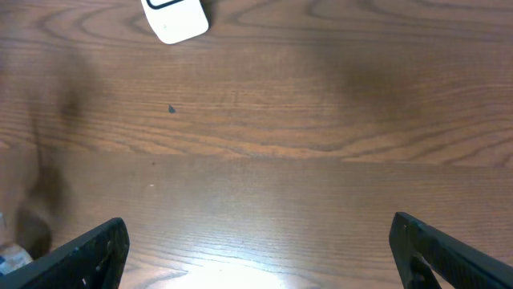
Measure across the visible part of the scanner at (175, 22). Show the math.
Real span ~ 9.4 cm
Opposite edges: (148, 22), (208, 22)
Span in the image = 208 - 148 = 60 px
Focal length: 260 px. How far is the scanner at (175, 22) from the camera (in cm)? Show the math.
Depth = focal length * real span / span in the image = 260 * 9.4 / 60 = 40.7 cm
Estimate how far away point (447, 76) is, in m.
0.391
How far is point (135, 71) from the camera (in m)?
0.467
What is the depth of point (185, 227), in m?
0.405
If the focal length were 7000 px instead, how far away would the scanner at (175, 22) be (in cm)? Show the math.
Depth = focal length * real span / span in the image = 7000 * 9.4 / 60 = 1096.7 cm
